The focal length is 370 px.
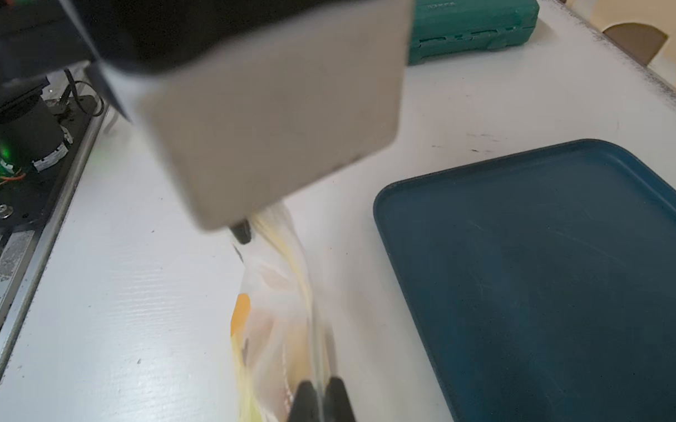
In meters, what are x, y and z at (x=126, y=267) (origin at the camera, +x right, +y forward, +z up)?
(-0.188, 0.321, -0.046)

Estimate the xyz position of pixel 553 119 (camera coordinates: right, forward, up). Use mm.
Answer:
(240, 433, 98)

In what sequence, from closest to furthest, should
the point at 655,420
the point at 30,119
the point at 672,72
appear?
the point at 655,420 → the point at 30,119 → the point at 672,72

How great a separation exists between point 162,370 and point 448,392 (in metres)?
0.200

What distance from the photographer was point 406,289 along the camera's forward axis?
11.74 inches

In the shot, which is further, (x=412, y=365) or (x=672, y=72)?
(x=672, y=72)

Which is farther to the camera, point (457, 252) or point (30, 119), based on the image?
point (30, 119)

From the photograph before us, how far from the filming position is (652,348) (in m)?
0.276

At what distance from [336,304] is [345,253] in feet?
0.147

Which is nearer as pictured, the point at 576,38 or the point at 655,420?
the point at 655,420

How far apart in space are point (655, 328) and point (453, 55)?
371 mm

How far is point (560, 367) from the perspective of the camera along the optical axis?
26.8 cm

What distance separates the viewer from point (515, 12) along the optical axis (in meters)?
0.501

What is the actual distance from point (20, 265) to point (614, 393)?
0.475 meters

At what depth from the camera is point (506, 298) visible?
0.297 metres

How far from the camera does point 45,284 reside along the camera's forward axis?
312 mm

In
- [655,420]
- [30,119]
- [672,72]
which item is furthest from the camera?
[672,72]

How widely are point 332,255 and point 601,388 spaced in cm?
20.0

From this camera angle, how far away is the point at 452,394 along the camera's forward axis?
255 millimetres

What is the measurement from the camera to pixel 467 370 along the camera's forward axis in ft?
0.878

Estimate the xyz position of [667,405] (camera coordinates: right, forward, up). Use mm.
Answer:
(205, 255, -113)

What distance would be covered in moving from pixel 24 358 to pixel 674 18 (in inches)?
30.49

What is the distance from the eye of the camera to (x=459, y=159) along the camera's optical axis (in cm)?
39.4
